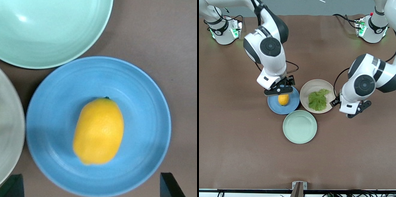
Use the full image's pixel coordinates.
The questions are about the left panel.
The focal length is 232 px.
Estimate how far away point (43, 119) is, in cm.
32.1
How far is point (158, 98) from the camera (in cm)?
31.4
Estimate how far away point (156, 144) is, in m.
0.33
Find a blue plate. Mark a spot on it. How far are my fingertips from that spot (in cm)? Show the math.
Where the fingertips would meet: at (92, 177), depth: about 16.4 cm
Blue plate: at (150, 98), depth: about 31.9 cm
Ahead = object depth - fingertip depth = 31.9 - 16.4 = 15.5 cm
Right of the fingertips: about 7.1 cm
Down from the fingertips: about -5.2 cm
Distance = sqrt(ahead^2 + right^2 + down^2) = sqrt(15.5^2 + 7.1^2 + (-5.2)^2) = 17.8 cm
